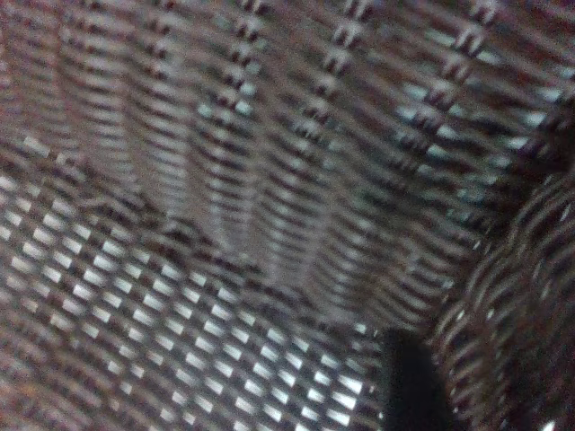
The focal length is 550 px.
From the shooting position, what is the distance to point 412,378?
101 mm

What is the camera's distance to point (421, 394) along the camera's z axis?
94 millimetres

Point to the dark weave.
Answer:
(225, 179)

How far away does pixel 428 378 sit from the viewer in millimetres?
100

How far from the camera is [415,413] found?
90mm
